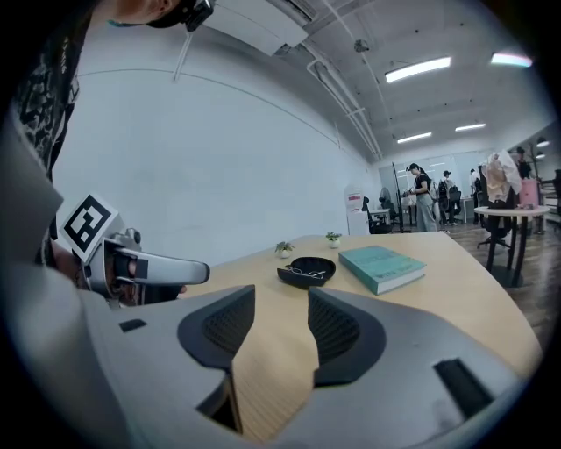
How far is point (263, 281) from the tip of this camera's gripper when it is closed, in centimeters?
34.9

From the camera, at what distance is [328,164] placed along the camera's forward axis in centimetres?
182.8

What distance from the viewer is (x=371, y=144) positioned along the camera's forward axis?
3272mm

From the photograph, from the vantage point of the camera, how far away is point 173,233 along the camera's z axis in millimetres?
571

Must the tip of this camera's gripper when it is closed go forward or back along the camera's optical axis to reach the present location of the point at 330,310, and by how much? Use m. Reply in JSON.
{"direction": "back", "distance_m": 0.029}

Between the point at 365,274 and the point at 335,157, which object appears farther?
the point at 335,157

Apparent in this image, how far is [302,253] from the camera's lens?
0.668 meters

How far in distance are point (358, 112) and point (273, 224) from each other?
2.922 metres

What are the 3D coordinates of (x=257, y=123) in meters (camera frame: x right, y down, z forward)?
(-0.208, -0.866, 1.005)

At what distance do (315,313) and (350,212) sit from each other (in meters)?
2.314

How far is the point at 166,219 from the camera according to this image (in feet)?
1.801

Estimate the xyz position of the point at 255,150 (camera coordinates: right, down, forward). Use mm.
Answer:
(-201, -561, 969)

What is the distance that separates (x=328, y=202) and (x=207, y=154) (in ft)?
4.768

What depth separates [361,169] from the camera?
338.3 centimetres

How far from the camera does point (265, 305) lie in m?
0.287

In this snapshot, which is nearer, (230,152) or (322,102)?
(230,152)

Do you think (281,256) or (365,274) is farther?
(281,256)

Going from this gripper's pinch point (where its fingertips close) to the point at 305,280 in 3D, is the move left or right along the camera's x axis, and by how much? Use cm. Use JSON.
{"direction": "right", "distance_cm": 7.2}

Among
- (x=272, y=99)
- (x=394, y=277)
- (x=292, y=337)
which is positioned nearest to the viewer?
(x=292, y=337)

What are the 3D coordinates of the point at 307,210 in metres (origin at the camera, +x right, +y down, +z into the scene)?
(0.271, -0.111, 1.331)

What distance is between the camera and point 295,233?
3.879 ft

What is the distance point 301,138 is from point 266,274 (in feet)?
5.096

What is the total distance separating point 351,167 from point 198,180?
306.8cm

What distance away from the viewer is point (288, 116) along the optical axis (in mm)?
1327

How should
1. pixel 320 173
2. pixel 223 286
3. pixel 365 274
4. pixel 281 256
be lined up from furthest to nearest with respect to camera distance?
pixel 320 173
pixel 281 256
pixel 223 286
pixel 365 274

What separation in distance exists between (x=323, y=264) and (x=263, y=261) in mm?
314

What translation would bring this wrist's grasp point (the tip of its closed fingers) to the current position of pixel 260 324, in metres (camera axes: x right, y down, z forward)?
(-0.033, 0.155, 0.119)
